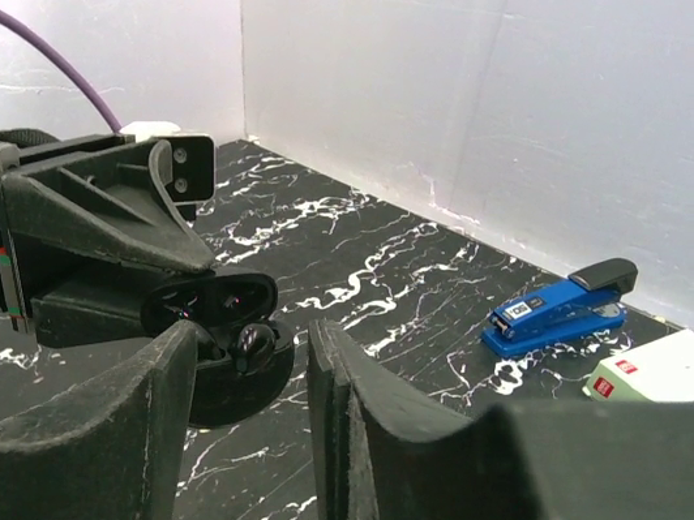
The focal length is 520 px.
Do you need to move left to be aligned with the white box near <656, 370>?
no
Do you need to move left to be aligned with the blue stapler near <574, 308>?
no
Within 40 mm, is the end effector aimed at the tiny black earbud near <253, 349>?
yes
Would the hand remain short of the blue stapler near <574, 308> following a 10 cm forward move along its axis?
yes
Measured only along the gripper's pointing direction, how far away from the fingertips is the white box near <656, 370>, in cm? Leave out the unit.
9.6
